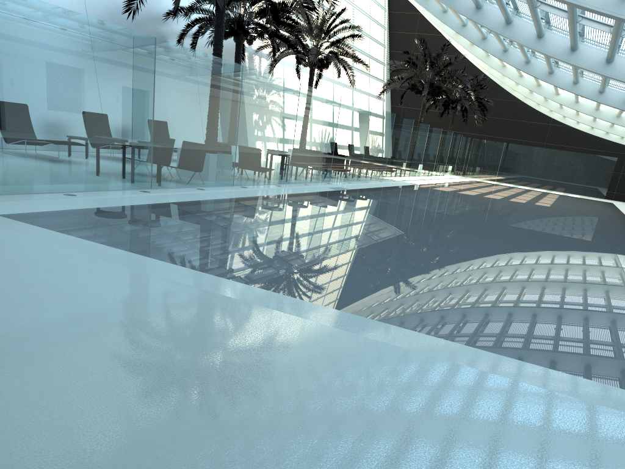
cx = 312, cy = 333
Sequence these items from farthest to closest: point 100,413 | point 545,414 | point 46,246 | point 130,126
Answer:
point 130,126
point 46,246
point 545,414
point 100,413

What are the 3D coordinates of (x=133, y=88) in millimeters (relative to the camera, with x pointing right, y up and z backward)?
(-3140, 4287, -9326)

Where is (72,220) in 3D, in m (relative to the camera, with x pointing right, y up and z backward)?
(-3.15, 1.49, -7.00)

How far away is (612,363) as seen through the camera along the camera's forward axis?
459 centimetres

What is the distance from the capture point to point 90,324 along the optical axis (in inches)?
145

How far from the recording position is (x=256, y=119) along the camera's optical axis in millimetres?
12968

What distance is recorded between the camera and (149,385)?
118 inches

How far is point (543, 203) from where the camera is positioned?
23.4 meters

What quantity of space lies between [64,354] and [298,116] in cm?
1312

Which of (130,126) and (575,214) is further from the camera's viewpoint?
(575,214)

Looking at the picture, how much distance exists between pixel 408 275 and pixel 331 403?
12.7 ft

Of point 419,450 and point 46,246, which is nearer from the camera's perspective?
point 419,450

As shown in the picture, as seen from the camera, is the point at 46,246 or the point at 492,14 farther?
the point at 492,14

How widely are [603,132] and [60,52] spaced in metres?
36.2

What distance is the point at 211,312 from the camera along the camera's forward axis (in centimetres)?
425

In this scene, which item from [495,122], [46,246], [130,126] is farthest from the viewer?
[495,122]

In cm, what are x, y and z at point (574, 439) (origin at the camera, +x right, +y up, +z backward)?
(151, -62, -308)

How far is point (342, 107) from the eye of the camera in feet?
56.1

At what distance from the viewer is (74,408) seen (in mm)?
2662

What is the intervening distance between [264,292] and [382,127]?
58.2ft

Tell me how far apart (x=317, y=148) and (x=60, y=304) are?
44.7 ft

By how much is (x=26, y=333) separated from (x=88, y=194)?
6.16 metres

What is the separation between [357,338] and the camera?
13.7ft
